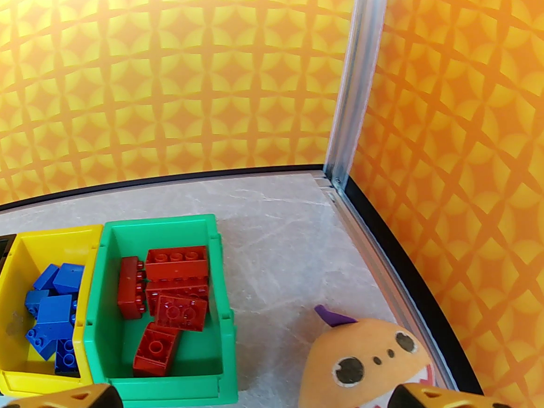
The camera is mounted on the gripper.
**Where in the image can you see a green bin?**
<166, 389>

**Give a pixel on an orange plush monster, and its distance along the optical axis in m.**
<361, 359>, 0.207 m

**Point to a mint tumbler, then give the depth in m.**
I can't answer that: there isn't a mint tumbler in the photo.

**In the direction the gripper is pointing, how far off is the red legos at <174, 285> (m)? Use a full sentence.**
Along the tool axis, the red legos at <174, 285> sits beyond the tool tip by 0.197 m.

